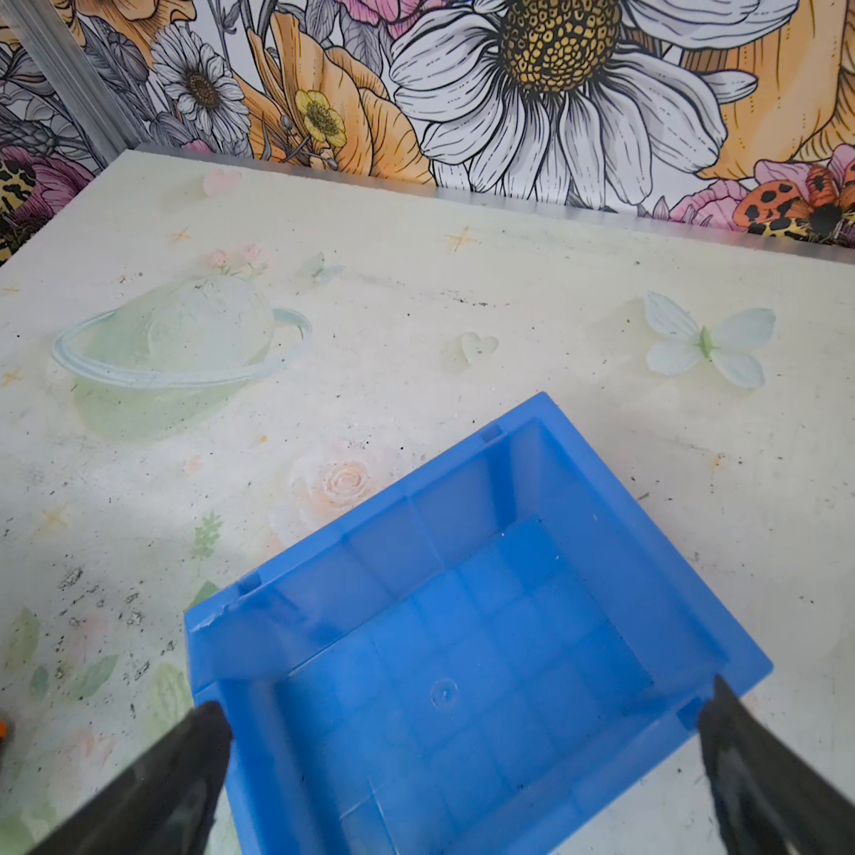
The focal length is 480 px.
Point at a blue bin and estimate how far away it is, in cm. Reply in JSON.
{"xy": [466, 660], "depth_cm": 30.2}
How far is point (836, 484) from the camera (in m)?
0.328
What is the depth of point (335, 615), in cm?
28.8
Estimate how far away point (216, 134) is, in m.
0.636
